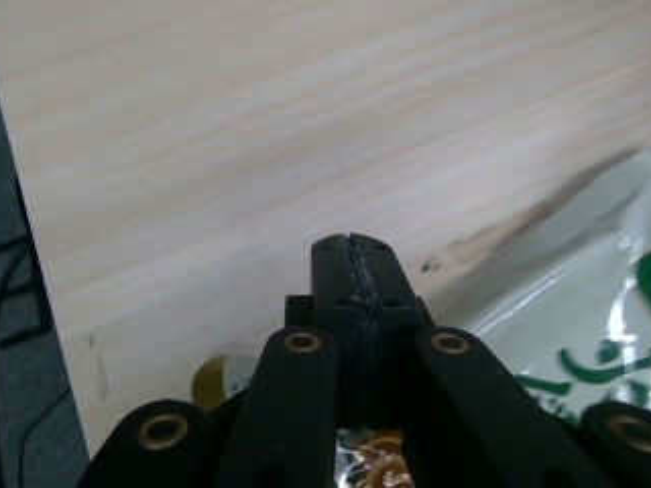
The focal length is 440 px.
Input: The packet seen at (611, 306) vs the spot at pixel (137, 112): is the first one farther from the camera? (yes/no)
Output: no
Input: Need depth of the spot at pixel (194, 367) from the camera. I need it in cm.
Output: 14
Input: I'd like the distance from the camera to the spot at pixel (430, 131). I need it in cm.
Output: 16
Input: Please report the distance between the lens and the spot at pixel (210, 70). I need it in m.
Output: 0.17
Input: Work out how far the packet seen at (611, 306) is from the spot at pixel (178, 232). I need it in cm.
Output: 14
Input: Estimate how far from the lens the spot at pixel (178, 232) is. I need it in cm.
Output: 15
